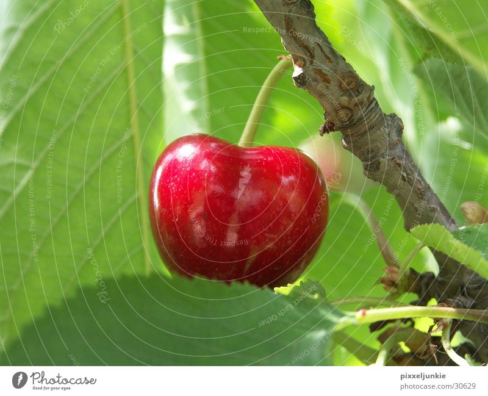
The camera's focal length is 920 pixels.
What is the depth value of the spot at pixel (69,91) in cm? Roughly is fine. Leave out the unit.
15
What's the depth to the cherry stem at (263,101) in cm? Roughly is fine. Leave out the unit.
13
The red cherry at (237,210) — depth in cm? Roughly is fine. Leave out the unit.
12
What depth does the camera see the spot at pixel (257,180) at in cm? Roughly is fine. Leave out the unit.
12
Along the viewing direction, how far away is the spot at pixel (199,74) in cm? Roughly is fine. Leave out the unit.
16
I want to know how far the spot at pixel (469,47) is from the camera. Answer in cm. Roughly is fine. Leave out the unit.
14
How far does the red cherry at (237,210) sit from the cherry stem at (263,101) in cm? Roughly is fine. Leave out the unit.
2
